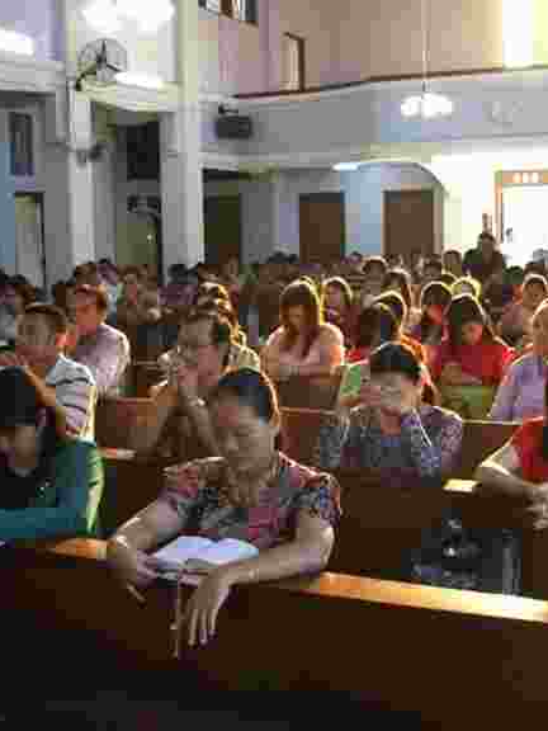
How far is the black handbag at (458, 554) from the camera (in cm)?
369.1
